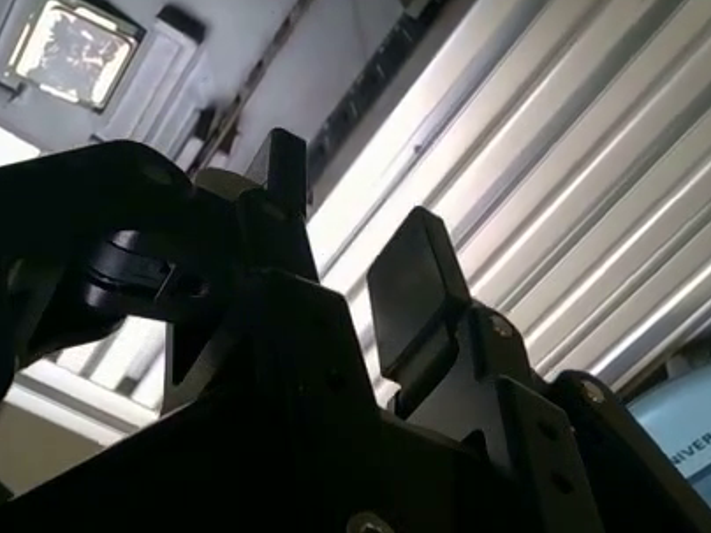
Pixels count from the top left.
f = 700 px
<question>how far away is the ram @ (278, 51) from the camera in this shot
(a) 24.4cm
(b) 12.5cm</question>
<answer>a</answer>
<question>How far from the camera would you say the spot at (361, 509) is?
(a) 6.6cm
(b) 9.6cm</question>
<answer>a</answer>
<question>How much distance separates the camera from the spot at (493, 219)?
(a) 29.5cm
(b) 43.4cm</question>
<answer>a</answer>
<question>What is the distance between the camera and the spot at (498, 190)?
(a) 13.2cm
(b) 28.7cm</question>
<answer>b</answer>
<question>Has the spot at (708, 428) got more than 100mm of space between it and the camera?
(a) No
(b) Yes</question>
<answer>b</answer>
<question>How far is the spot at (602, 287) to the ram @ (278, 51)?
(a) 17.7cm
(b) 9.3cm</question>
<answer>a</answer>
